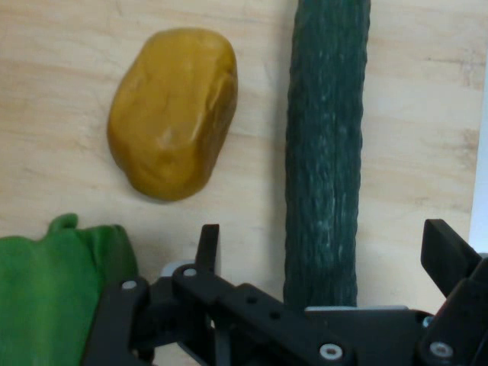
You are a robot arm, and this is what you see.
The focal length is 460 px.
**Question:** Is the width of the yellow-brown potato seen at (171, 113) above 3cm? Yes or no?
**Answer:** Yes

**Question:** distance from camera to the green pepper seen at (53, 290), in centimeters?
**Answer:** Close to 19.4cm.

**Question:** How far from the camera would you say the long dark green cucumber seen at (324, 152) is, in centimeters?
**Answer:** The camera is 22.5cm from the long dark green cucumber seen at (324, 152).

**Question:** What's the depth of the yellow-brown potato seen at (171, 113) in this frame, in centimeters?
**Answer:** The depth is 22.3cm.

